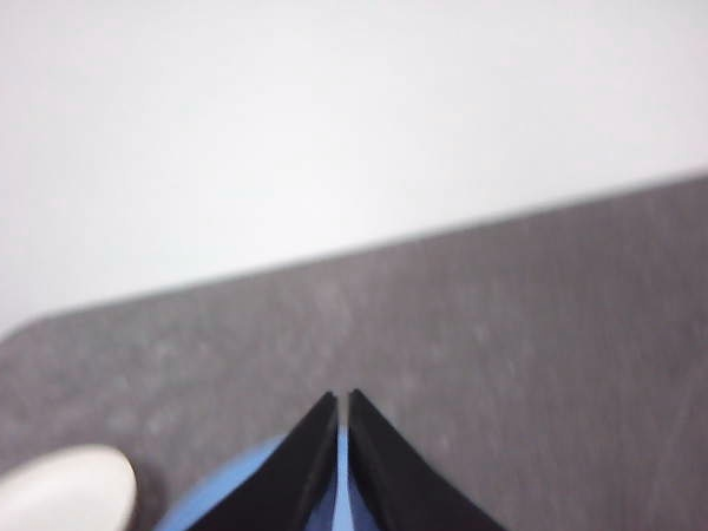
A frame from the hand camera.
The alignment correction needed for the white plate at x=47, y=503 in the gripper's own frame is 9.8 in to the left and 10.6 in down.
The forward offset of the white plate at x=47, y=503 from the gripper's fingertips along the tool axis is 9.9 in.
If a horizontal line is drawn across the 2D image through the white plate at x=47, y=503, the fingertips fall above it.
